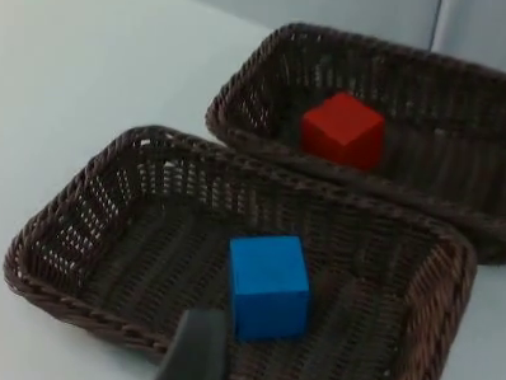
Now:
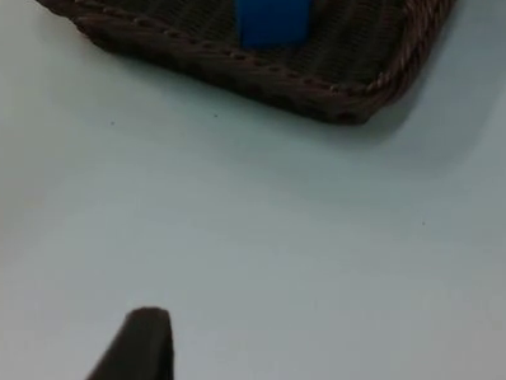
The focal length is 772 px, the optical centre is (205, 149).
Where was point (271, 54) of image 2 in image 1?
[267, 350]
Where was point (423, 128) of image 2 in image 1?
out of view
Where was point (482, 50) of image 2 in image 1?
[490, 349]
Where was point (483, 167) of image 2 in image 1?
out of view
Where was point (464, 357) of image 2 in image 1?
out of view
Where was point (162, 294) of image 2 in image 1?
out of view
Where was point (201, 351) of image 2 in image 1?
out of view
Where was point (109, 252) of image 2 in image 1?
out of view
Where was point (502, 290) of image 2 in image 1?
out of view
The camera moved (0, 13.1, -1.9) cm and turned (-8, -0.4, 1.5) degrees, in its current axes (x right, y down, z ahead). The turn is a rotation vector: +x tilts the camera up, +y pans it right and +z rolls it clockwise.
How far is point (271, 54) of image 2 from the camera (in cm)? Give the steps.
Match in image 1: (267, 350)
Lens distortion: small
Corrected for the turn = (267, 350) rotated by (8, 0.4, -1.5) degrees = (274, 237)
Disparity in y = 237 - 54 = 183 px
Pixels from centre = 237 - 149 = 88 px
Depth = (focal length · move down - pixels from centre · move ahead) / disparity = (772 · 13.1 - 88 · (-1.9)) / 183 = (10113.2 - (-167.2)) / 183 = 10280.4 / 183 = 56.2 cm
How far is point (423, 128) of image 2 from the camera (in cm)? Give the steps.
Match in image 1: out of view, so can't triangulate
Depth by eye ≈ 52.7 cm
